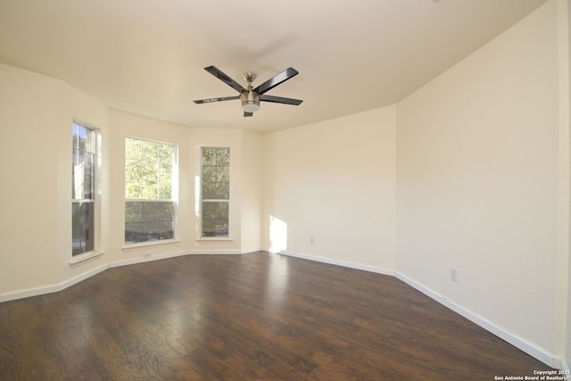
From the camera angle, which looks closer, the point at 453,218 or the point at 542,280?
the point at 542,280

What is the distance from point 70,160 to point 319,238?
4008 mm

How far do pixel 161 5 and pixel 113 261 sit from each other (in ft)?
13.1

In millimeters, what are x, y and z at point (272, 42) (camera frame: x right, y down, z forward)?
(-115, -1318, 2158)

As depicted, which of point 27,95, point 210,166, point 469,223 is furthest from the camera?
point 210,166

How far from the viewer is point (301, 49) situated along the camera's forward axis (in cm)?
227

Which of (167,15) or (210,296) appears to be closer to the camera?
(167,15)

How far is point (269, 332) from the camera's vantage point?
7.09ft

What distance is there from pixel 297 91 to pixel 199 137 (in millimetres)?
2681

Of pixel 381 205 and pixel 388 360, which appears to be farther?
pixel 381 205

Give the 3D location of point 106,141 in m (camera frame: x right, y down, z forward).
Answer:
(-2.92, -0.80, 3.96)

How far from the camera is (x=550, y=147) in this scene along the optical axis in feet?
5.66

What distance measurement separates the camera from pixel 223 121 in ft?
15.1

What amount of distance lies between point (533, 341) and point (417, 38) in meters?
2.58

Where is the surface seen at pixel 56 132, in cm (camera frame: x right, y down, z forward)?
(-286, -72, 303)

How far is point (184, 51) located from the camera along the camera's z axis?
232 cm

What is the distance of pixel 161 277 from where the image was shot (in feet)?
11.7

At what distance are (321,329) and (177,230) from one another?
12.0 feet

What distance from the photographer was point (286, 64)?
2.52 meters

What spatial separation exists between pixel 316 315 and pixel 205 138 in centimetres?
399

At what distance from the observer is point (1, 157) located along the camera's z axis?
106 inches

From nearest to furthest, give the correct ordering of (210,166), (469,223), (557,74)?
(557,74) → (469,223) → (210,166)

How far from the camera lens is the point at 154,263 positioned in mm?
4320
